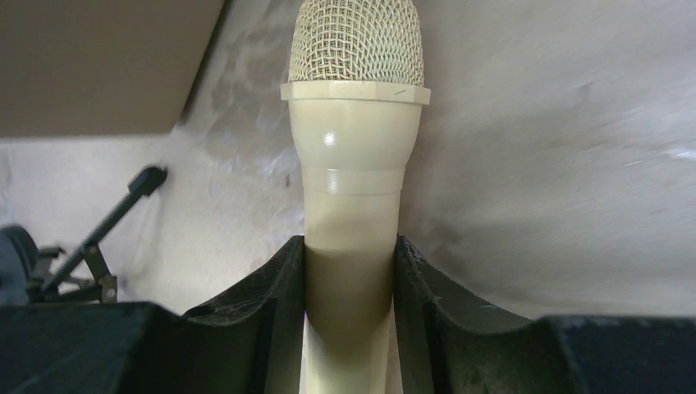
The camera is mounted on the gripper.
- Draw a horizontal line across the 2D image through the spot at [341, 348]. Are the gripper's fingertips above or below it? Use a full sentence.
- The gripper's fingertips appear above the spot at [341, 348] in the 2D image.
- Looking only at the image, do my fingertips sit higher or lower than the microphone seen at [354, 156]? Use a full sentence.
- The fingertips are lower in the image.
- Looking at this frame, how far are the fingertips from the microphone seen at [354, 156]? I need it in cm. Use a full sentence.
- Distance from the claw tips to the microphone seen at [354, 156] is estimated at 5.8cm.
